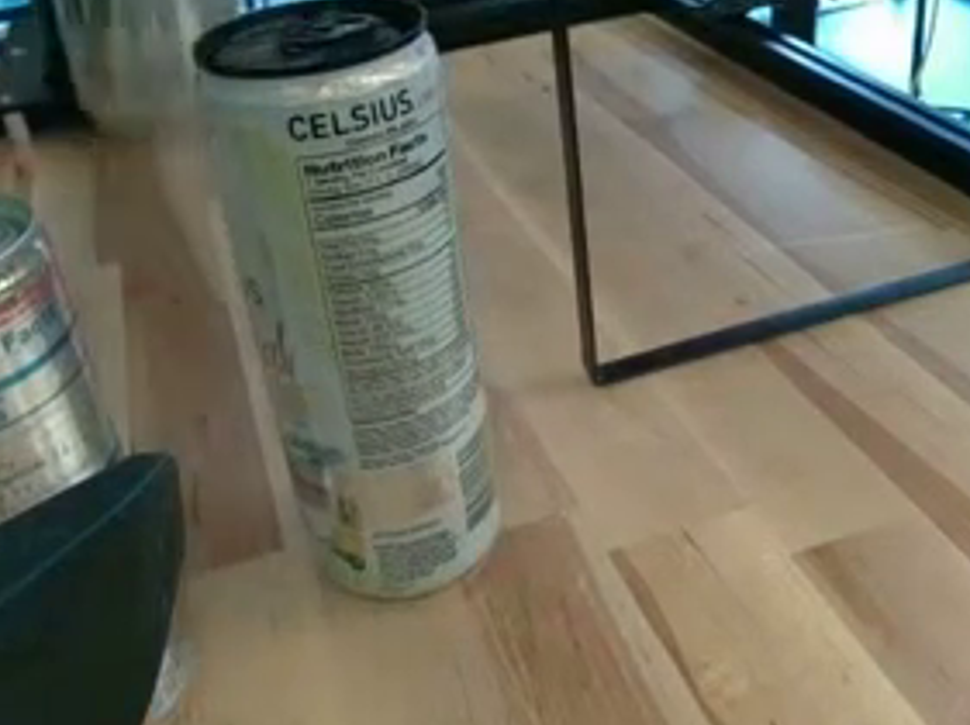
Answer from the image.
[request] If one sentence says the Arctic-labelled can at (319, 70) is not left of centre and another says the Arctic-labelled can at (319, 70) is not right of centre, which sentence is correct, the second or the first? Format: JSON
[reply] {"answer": "the second"}
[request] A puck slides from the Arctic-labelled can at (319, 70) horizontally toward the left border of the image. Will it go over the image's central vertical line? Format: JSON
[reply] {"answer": "no"}
